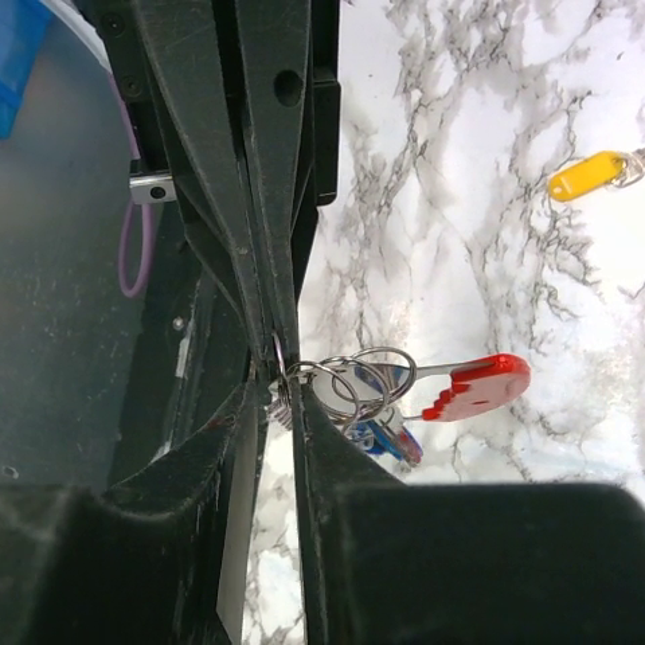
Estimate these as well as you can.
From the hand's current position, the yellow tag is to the right.
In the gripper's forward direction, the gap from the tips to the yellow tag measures 23.3cm.
